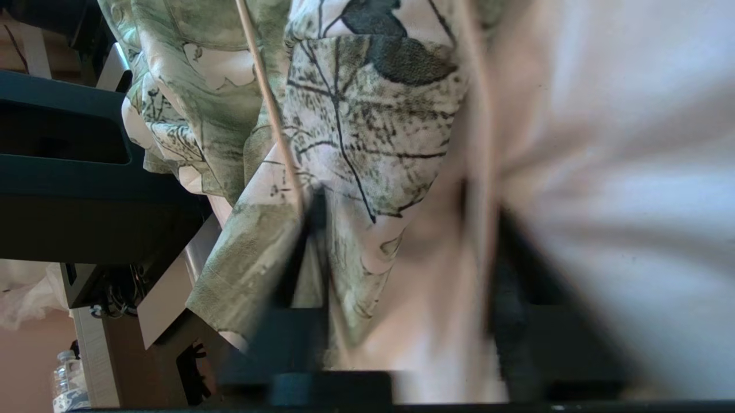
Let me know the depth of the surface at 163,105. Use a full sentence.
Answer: In this image, the depth of the surface at 163,105 is roughly 21.4 cm.
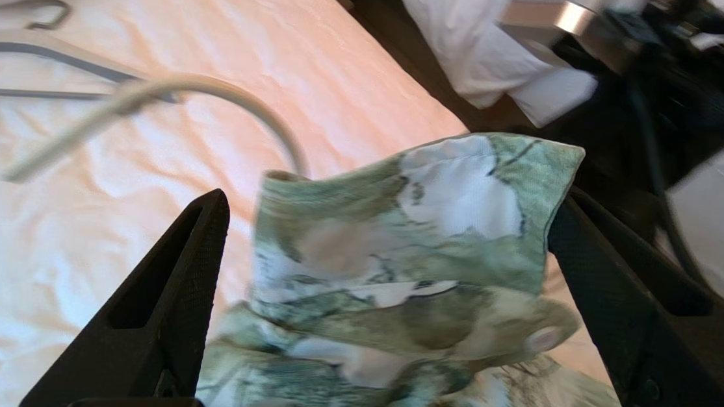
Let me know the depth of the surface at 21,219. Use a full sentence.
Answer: In this image, the depth of the surface at 21,219 is roughly 38.9 cm.
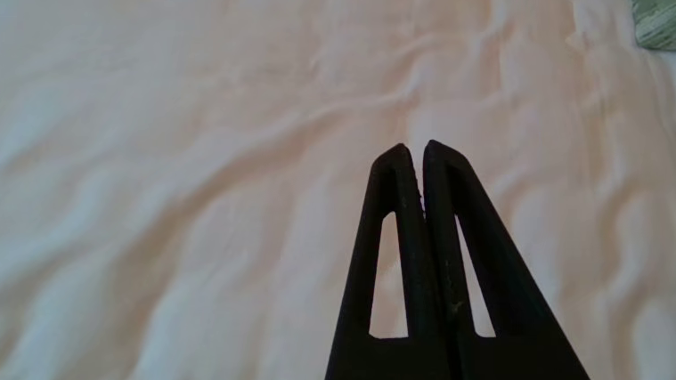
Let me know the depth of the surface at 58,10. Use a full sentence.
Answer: In this image, the depth of the surface at 58,10 is roughly 41.8 cm.
